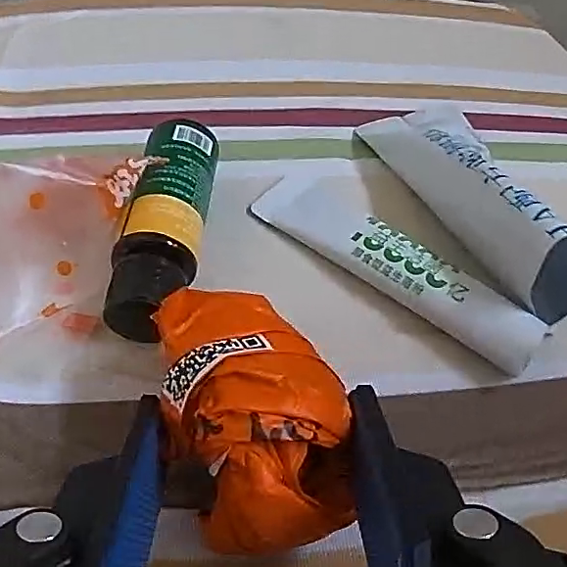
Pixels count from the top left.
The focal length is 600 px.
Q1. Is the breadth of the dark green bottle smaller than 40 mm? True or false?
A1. True.

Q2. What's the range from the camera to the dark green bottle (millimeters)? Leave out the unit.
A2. 155

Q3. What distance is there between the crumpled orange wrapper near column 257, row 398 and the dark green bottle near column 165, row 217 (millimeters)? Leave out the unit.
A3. 68

